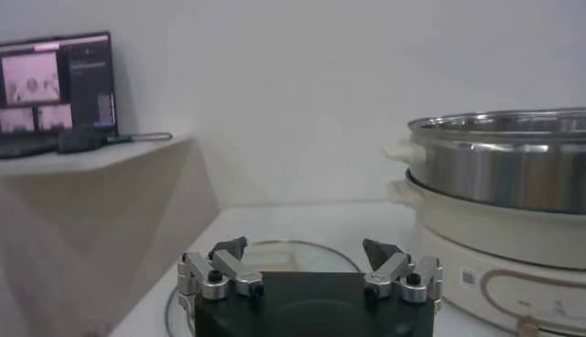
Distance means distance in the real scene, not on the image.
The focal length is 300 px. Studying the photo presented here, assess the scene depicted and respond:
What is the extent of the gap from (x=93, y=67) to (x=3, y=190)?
1.681 feet

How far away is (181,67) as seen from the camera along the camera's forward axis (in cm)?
74.9

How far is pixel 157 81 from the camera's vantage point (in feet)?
2.51

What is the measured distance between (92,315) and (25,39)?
0.83 meters

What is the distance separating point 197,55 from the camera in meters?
0.74

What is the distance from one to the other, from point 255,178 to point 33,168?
44.7 cm

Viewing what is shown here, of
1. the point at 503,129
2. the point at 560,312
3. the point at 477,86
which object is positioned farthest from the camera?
the point at 477,86

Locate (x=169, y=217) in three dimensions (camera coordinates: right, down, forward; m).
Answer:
(-0.351, 0.134, 0.846)

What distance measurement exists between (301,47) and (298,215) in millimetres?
392

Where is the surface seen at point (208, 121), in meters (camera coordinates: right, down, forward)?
(-0.221, -0.124, 0.771)

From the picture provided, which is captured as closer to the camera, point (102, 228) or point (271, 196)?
point (271, 196)

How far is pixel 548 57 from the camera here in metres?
0.63

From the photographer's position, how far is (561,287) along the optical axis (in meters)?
0.28

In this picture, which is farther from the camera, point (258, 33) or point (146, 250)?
point (146, 250)

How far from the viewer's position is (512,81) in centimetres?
65.9

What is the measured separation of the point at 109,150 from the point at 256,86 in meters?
0.35

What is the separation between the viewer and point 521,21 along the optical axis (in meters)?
0.64

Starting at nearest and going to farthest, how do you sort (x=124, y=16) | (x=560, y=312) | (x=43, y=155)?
(x=560, y=312)
(x=43, y=155)
(x=124, y=16)

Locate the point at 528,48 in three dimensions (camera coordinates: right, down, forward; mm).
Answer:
(503, -261, 639)

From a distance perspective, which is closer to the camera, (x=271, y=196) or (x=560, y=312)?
(x=560, y=312)

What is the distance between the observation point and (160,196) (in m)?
0.84

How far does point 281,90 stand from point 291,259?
40.5 centimetres

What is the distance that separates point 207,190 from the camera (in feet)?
2.67
